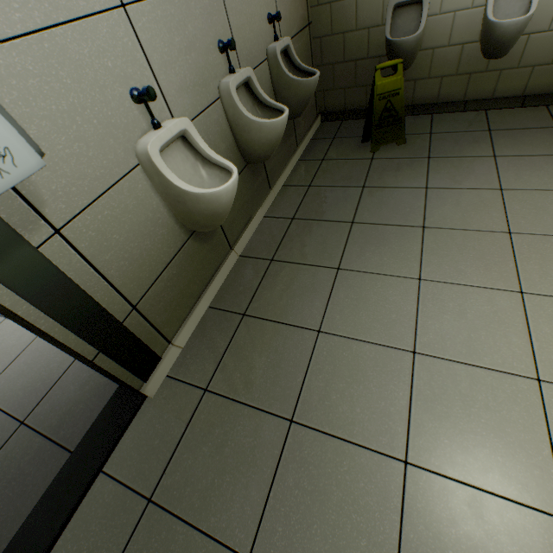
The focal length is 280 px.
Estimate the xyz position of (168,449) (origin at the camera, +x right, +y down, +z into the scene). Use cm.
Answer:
(-53, 85, 135)

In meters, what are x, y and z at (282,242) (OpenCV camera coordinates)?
(0.04, -0.27, 2.19)

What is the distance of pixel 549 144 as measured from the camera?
2.32 m

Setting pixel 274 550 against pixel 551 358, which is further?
pixel 551 358

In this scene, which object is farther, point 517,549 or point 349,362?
point 349,362

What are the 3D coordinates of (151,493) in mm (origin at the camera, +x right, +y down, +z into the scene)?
(-560, 976, 1241)

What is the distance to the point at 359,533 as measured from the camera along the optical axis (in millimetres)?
1022

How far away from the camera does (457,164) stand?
240cm

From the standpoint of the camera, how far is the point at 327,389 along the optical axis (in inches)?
54.5

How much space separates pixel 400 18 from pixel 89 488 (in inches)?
167

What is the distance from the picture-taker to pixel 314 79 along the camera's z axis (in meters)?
2.28

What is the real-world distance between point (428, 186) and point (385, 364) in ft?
5.37

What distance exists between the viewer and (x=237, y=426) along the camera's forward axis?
4.45ft

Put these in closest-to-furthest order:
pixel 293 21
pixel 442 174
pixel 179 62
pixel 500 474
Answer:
pixel 500 474, pixel 179 62, pixel 442 174, pixel 293 21

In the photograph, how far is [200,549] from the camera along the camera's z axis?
3.55 ft

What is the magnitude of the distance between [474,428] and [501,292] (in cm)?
78

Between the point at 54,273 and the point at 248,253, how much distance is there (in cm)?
132

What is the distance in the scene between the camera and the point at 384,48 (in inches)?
112

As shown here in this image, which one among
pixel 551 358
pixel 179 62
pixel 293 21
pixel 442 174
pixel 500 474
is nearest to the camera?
pixel 500 474

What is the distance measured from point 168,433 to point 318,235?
1.61 meters

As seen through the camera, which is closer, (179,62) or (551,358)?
(551,358)

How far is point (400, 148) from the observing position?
109 inches

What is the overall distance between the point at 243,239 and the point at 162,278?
84cm
